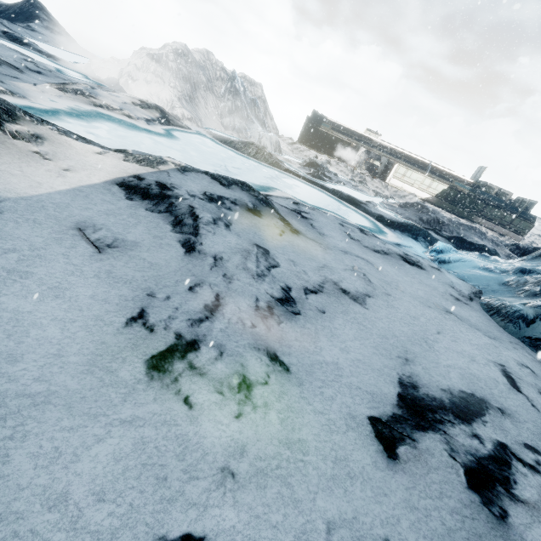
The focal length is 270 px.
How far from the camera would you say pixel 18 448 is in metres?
1.99

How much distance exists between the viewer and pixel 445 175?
36917 millimetres

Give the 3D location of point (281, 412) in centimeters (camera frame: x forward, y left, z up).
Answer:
(300, -12, -157)

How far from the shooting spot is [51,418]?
2.23m

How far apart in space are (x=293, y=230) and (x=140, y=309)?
548 centimetres

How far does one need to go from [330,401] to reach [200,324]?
6.36 feet

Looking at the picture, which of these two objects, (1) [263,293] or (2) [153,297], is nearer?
(2) [153,297]

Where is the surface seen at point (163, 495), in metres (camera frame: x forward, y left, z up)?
(2.04, 0.80, -1.68)

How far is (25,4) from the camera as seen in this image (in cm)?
3668

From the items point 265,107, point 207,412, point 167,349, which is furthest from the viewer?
point 265,107

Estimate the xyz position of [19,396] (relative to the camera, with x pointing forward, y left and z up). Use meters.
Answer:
(2.29, 2.10, -1.06)

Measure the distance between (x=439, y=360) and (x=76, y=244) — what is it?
21.9ft

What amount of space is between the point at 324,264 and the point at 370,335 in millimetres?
2335

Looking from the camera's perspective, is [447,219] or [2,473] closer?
[2,473]

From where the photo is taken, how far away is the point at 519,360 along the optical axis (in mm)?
6666

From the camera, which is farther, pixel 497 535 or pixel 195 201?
pixel 195 201

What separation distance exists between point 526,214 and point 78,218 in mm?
46890

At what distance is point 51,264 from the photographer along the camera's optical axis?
12.1 ft

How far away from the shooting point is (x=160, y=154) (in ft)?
39.8

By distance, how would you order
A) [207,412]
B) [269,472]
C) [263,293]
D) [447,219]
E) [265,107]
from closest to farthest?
[269,472], [207,412], [263,293], [447,219], [265,107]

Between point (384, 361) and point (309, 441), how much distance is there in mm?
2383

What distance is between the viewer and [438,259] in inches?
484

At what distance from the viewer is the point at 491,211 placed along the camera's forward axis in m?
34.8
